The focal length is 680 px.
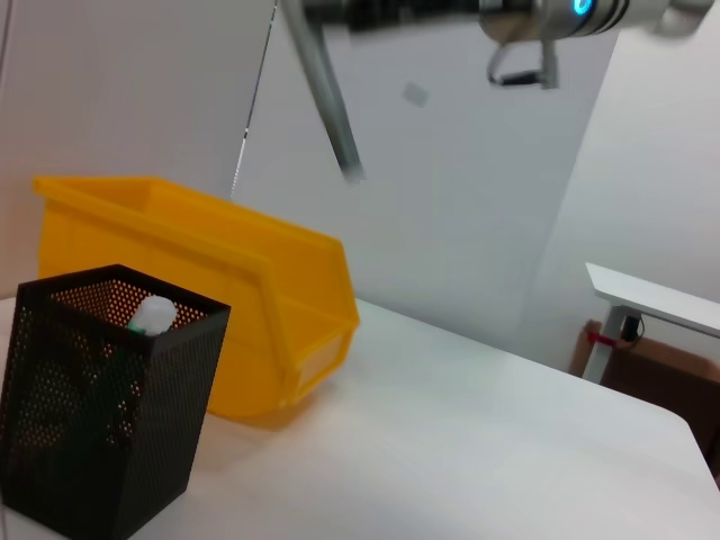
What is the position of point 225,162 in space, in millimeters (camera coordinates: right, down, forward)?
(-154, -134, 832)

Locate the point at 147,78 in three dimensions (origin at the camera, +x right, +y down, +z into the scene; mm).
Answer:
(-189, -180, 638)

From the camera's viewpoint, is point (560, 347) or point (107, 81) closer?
point (107, 81)

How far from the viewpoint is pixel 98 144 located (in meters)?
0.60

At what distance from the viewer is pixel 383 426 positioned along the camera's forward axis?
1.707 feet

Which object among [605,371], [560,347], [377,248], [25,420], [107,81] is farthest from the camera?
[560,347]

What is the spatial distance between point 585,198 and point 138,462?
2431mm

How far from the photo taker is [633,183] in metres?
2.47

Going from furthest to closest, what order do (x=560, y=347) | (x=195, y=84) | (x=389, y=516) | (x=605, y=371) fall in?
(x=560, y=347) → (x=605, y=371) → (x=195, y=84) → (x=389, y=516)

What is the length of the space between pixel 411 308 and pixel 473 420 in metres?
0.29

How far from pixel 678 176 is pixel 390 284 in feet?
6.44

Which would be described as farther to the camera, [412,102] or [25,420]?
[412,102]

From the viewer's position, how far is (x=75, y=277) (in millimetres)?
339

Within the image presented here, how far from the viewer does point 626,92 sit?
7.940ft

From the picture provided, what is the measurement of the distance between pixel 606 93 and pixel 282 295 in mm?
2199

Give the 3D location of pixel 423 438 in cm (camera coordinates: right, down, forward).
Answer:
(5.4, 12.5, 51.9)

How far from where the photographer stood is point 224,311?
1.128ft

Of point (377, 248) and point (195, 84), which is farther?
point (377, 248)

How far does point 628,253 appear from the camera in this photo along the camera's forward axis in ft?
8.28

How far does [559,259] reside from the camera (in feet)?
8.49

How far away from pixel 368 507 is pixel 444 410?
19.0 centimetres

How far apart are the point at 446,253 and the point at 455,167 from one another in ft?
0.34

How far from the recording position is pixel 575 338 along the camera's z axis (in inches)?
103.73
